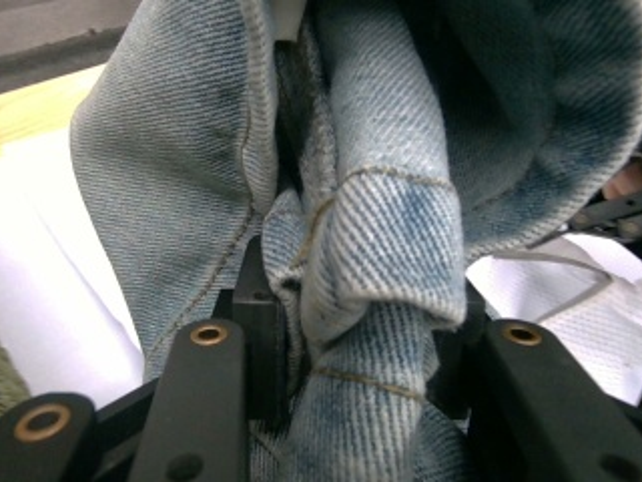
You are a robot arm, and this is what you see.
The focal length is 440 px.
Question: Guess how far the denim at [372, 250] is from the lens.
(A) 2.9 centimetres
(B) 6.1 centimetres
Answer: B

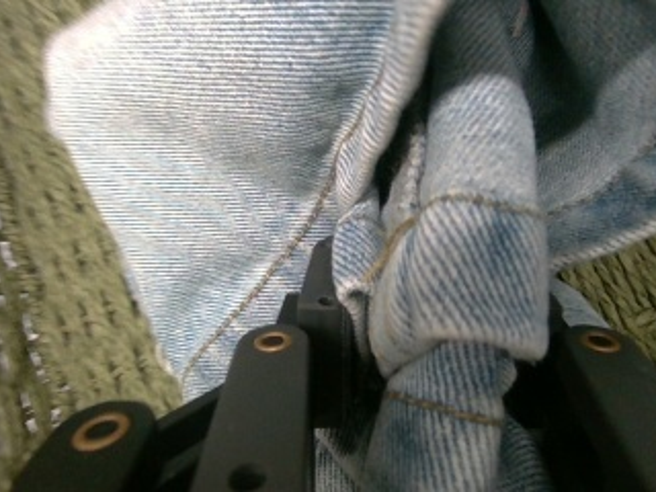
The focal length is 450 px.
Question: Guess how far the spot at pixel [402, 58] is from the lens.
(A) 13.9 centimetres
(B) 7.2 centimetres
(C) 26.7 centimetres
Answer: B

